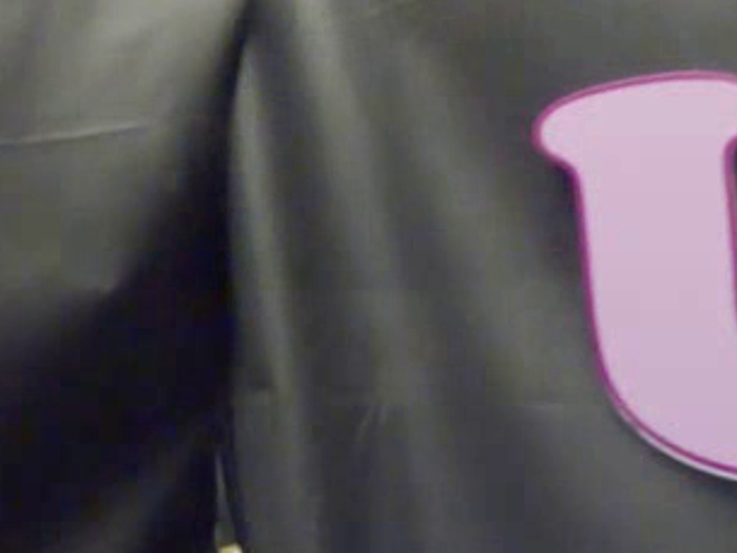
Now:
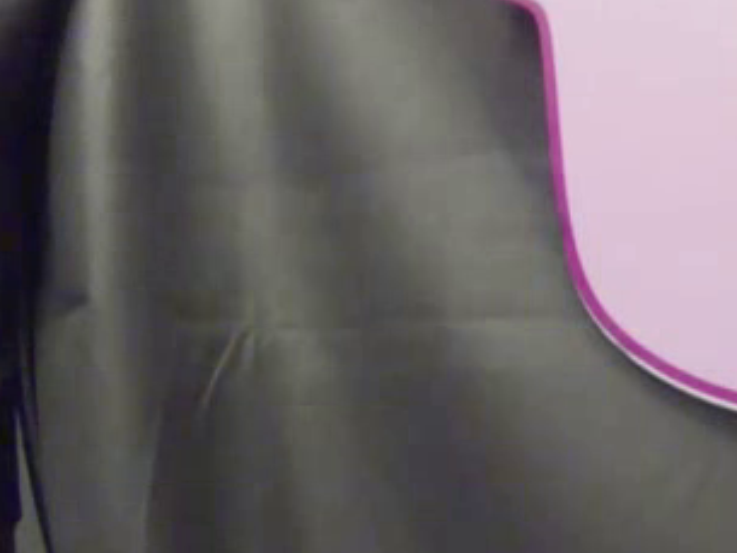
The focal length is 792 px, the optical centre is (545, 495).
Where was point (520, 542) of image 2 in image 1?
[567, 552]
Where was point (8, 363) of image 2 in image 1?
[211, 419]
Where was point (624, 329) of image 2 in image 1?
[636, 413]
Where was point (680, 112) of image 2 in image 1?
[674, 258]
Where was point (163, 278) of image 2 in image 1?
[323, 367]
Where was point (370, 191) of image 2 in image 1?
[466, 307]
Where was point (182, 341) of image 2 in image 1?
[339, 410]
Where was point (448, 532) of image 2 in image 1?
[520, 544]
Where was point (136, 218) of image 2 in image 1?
[300, 323]
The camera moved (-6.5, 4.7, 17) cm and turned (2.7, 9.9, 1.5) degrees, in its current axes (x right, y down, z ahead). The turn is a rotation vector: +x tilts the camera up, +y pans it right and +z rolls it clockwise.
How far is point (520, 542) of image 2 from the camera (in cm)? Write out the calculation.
Same point in image 1: (567, 552)
Lens distortion: too large to triangulate
Depth ≈ 36.9 cm
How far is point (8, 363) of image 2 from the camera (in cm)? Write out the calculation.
Same point in image 1: (211, 419)
Lens distortion: too large to triangulate
Depth ≈ 34.4 cm
